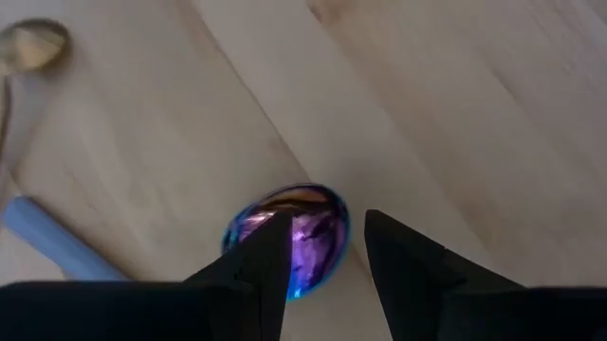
Input: The gold spoon @ (34,39): still ahead of the fingertips after they advance 3.4 centimetres in the direction they face? Write 1 for yes and 0 for no.
Output: 1
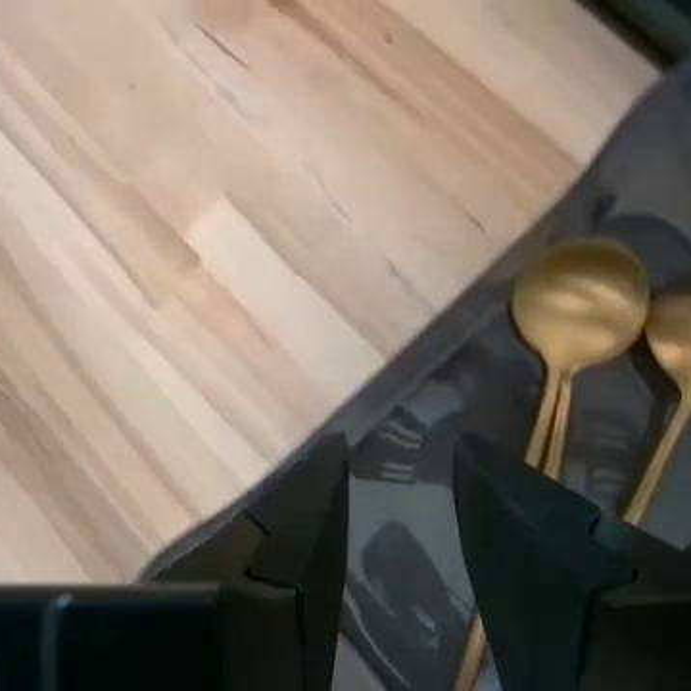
Input: The gold utensil @ (582,290): still ahead of the fingertips after they advance 3 centimetres in the direction they face? Write 1 for yes and 0 for no.
Output: 1
